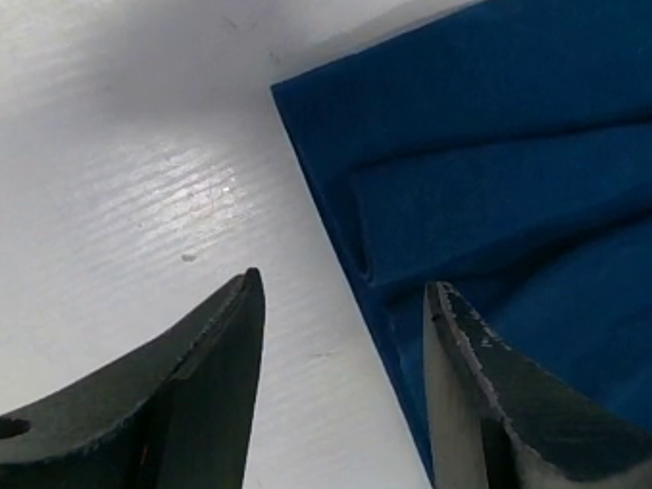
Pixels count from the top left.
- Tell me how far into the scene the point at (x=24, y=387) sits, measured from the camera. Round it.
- 24 cm, roughly.
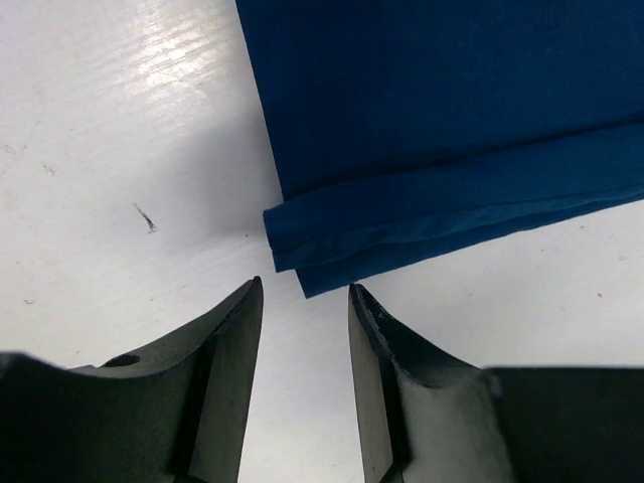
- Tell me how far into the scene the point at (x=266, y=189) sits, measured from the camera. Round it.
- 17 cm, roughly.
